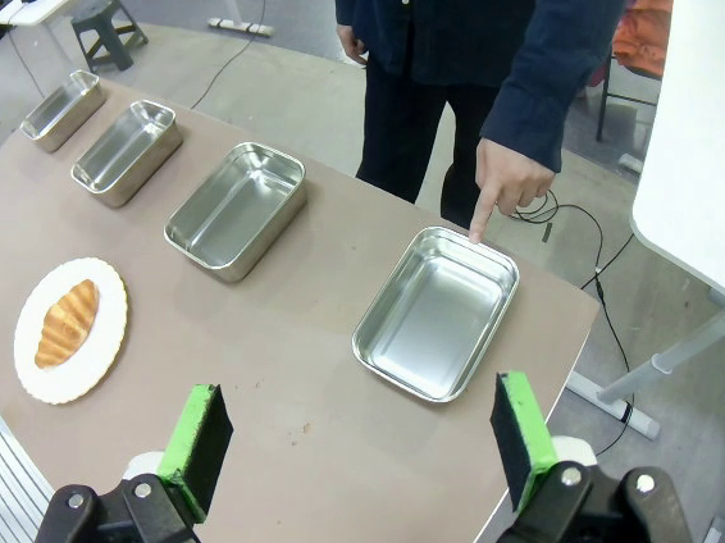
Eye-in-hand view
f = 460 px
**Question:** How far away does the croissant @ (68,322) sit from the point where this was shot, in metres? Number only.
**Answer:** 0.538

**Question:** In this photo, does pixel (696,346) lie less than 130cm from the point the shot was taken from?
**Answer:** Yes.

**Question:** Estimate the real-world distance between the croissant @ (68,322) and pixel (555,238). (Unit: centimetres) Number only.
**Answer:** 149.2

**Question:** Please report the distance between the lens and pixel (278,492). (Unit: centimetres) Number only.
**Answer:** 45.5

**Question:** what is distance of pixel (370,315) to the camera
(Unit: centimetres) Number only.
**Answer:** 49.6

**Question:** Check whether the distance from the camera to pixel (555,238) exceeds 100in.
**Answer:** No.

